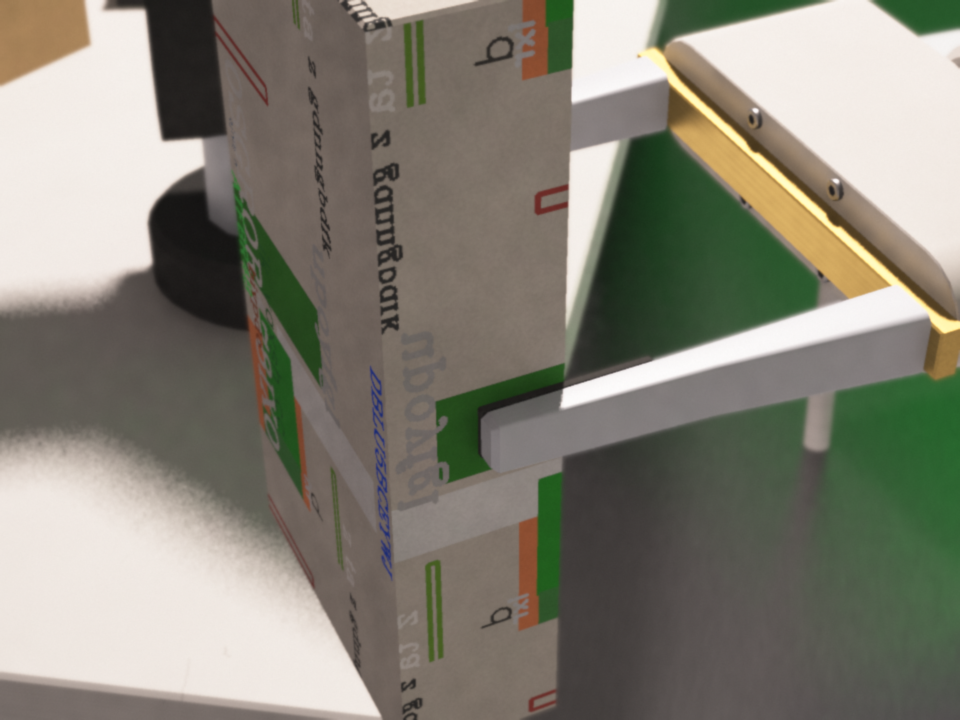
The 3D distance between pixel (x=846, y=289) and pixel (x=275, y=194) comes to 0.127 m.
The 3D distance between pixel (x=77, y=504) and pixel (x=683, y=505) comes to 1.241 m.
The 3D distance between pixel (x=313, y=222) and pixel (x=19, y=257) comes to 0.595 m.
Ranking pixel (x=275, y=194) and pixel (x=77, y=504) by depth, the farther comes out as pixel (x=77, y=504).
